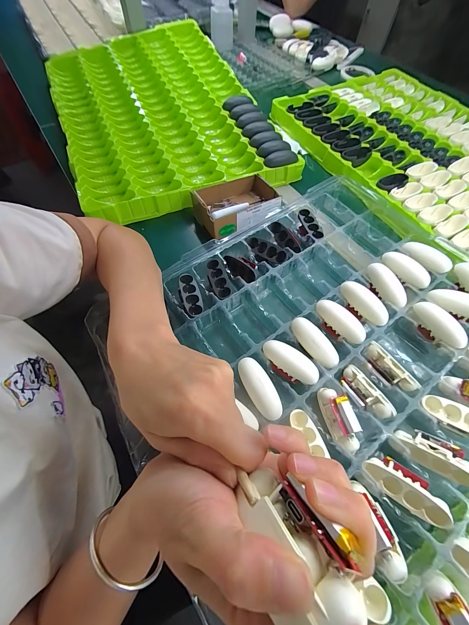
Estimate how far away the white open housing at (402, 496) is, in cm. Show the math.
Edge pixels: (366, 460), (452, 527)
Actual size ≈ 9.5 cm
Size in pixels = √((452 - 366)² + (527 - 460)²) = 109 px
Focal length ≈ 250 px
Depth = focal length × actual size / size in pixels = 250 × 9.5 / 109 = 21.8 cm
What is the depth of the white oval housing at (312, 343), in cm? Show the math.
Edge pixels: (294, 319), (336, 366)
Actual size ≈ 7.1 cm
Size in pixels = √((336 - 294)² + (366 - 319)²) = 63 px
Depth = focal length × actual size / size in pixels = 250 × 7.1 / 63 = 28.2 cm
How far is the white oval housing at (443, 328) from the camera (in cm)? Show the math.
Edge pixels: (418, 302), (464, 348)
Actual size ≈ 7.8 cm
Size in pixels = √((464 - 418)² + (348 - 302)²) = 65 px
Depth = focal length × actual size / size in pixels = 250 × 7.8 / 65 = 30.0 cm
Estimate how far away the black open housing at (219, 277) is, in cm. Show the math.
Edge pixels: (211, 259), (225, 298)
Actual size ≈ 5.4 cm
Size in pixels = √((225 - 211)² + (298 - 259)²) = 41 px
Depth = focal length × actual size / size in pixels = 250 × 5.4 / 41 = 32.9 cm
